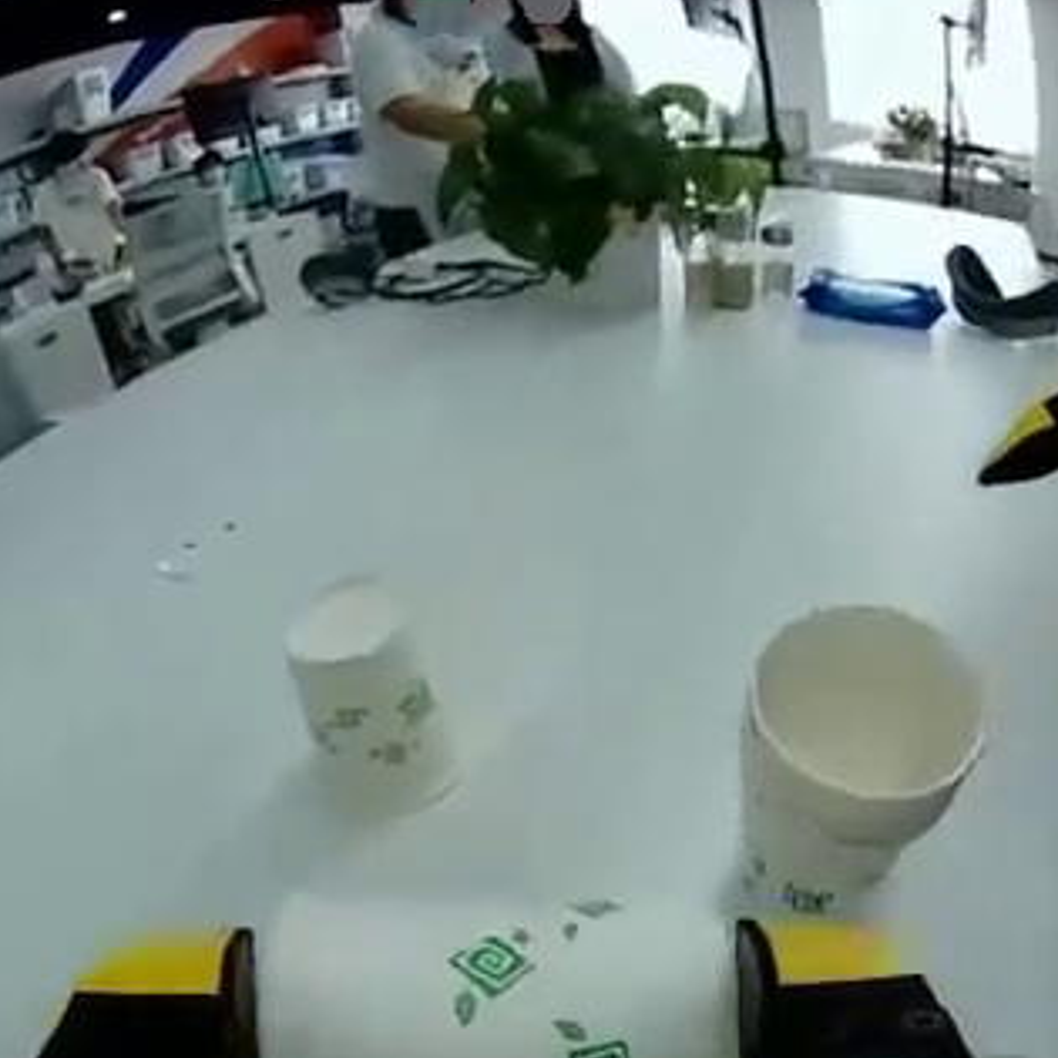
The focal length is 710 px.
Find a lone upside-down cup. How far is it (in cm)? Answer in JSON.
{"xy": [371, 690], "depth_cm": 27.0}
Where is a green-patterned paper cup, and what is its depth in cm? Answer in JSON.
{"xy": [498, 1052], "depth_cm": 9.1}
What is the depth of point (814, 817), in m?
0.168
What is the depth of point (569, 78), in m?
1.756
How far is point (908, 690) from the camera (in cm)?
19.6
